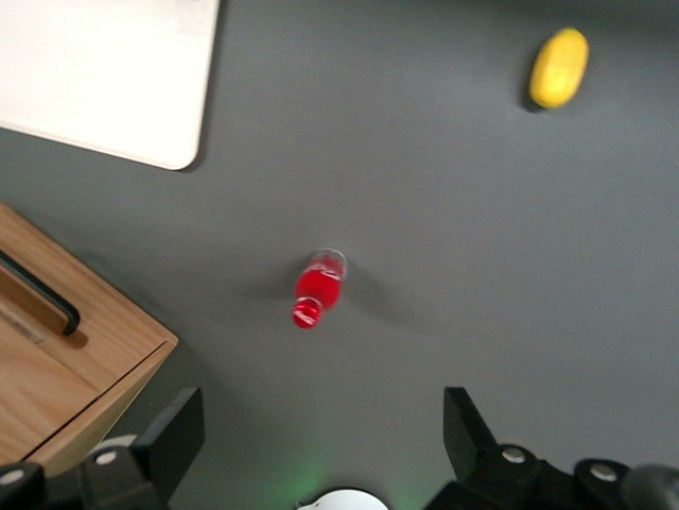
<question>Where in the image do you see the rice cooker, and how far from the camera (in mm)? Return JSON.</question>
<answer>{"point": null, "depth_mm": null}</answer>
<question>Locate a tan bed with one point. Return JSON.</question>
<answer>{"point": null}</answer>
<question>From the spot at <507, 19>, how far is the spot at <413, 210>? Measure in mm. Return JSON.</question>
<answer>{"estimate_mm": 263}</answer>
<question>Find a cabinet. Give the pixel, then the depth in mm. Return JSON.</question>
<answer>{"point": [96, 361], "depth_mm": 500}</answer>
